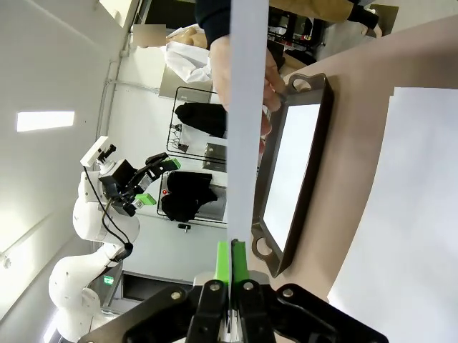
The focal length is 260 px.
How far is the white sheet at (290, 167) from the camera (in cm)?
57.1
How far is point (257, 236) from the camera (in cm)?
64.8
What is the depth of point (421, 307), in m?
0.166
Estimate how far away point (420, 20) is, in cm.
100.3
